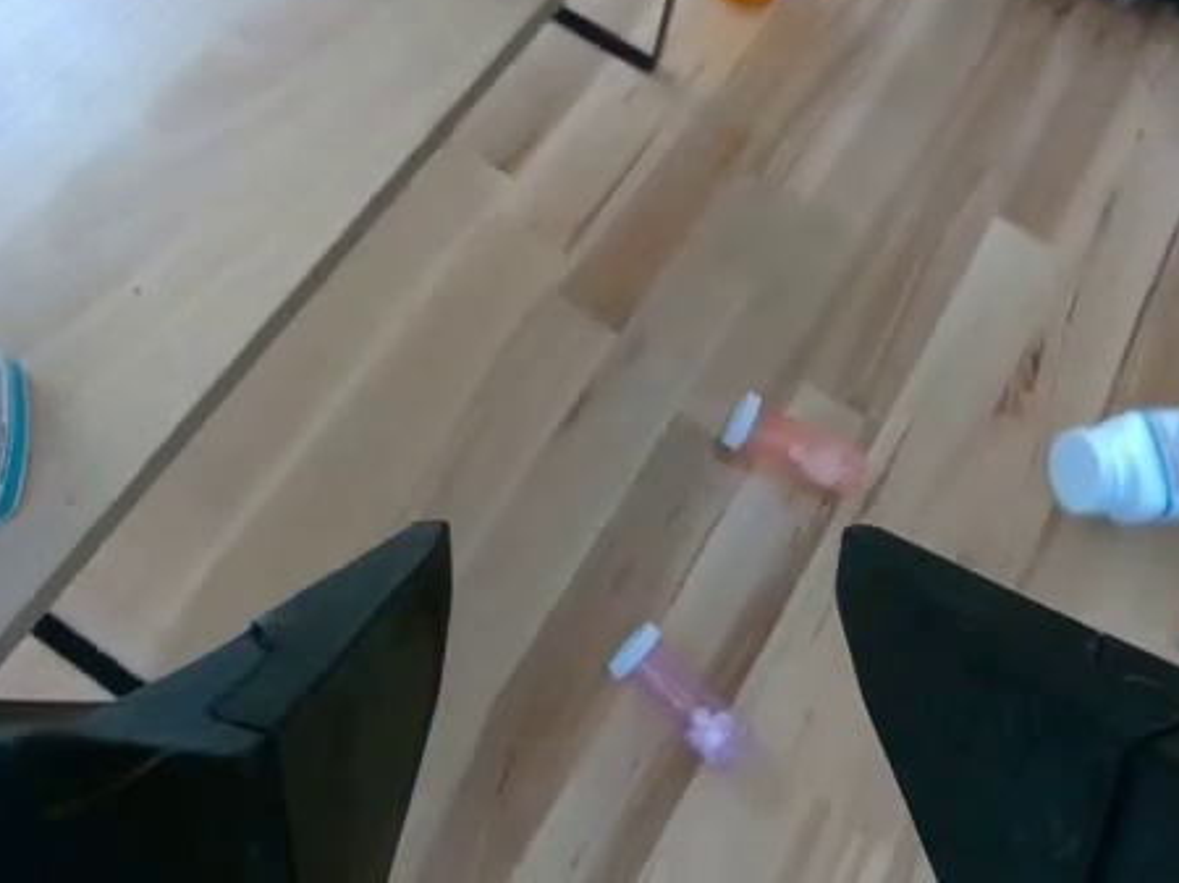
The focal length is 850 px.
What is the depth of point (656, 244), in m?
0.438
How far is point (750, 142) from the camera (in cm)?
46.1
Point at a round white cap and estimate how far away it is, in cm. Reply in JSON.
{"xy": [645, 635], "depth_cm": 37.7}
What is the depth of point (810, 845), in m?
0.358
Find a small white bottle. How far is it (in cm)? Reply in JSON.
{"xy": [1169, 465], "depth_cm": 37.8}
